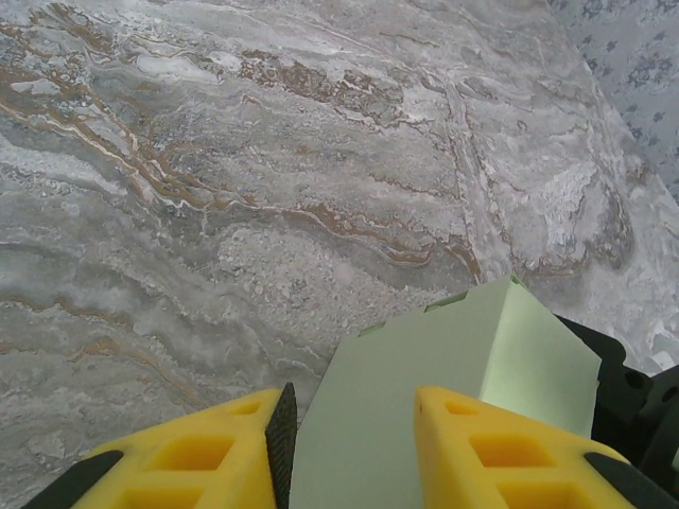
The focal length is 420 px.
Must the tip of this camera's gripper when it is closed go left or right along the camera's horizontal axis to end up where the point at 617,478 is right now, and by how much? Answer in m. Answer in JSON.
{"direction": "right", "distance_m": 0.036}

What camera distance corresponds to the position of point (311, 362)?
19.0 cm

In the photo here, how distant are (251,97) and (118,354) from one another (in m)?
0.151

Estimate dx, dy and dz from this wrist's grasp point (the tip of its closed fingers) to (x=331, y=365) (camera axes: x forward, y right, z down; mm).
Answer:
(97, -7, 15)

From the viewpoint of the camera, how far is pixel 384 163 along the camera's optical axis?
264mm

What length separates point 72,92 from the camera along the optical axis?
0.181 meters

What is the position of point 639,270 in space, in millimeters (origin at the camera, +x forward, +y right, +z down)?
(382, 273, 15)

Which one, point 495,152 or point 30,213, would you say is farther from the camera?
point 495,152

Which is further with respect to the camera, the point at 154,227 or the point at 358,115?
the point at 358,115

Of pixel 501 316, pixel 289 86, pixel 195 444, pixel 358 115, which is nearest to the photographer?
pixel 195 444

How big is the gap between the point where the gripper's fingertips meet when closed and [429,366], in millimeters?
49

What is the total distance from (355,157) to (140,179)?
123 mm

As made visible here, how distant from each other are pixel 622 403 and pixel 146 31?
0.265 m

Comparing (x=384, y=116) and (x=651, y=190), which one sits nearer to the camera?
(x=384, y=116)

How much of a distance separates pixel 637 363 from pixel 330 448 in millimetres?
292

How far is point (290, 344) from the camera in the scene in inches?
7.41

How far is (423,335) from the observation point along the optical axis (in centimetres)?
14.8

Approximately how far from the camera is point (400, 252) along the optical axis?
24.2cm

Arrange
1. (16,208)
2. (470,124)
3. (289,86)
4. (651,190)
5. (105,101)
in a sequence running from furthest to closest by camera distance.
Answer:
(651,190)
(470,124)
(289,86)
(105,101)
(16,208)

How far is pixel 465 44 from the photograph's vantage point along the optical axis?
0.379 metres

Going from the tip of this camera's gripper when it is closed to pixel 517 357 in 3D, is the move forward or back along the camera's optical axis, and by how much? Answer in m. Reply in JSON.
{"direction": "forward", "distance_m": 0.025}

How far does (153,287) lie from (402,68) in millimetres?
245

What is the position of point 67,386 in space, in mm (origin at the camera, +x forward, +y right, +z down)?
(142, -96, 45)

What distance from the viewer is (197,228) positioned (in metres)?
0.187

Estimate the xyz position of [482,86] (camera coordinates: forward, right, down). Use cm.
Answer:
(36.5, 12.1, -14.9)

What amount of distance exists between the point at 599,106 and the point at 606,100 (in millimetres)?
30

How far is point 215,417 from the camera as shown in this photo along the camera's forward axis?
7.4 centimetres
